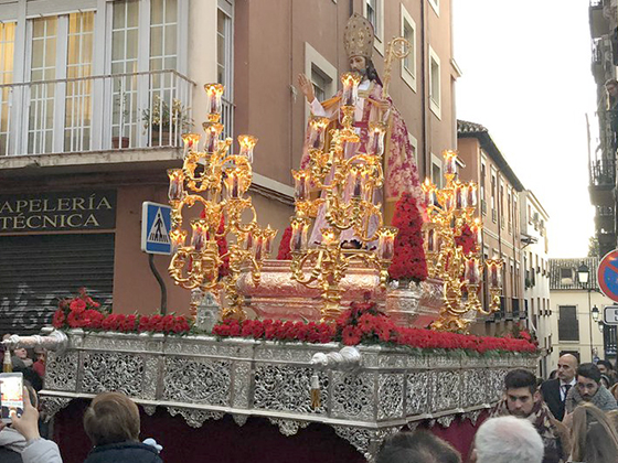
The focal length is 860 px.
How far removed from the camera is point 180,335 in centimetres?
769

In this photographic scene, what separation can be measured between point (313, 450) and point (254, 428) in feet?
1.90

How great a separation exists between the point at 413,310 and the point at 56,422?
11.8ft

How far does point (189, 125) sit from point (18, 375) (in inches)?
286

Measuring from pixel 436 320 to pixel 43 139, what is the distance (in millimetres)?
6114

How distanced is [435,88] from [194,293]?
642 inches

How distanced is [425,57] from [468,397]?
46.9 ft

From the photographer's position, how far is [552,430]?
530cm

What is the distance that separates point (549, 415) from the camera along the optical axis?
17.9ft

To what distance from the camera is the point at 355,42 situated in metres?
10.7

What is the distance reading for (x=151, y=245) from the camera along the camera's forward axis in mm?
10223

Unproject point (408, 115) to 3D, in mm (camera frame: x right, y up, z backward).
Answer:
(2376, 2769, -20454)

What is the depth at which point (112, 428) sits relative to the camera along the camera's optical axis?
408 centimetres

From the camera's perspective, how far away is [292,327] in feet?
23.8

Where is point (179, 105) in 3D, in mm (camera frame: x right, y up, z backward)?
(-1673, 1630, -11113)

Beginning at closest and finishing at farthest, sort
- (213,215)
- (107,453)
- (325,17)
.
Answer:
(107,453) → (213,215) → (325,17)

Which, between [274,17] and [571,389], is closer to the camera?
[571,389]

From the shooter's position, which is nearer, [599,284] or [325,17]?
[599,284]

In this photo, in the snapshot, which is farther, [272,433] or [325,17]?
[325,17]

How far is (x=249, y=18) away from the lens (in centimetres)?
1298

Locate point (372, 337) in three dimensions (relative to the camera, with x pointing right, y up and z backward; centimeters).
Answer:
(51, -86, -693)

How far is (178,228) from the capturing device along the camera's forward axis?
8.44 meters

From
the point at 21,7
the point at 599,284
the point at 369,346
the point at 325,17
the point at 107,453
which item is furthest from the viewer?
the point at 325,17
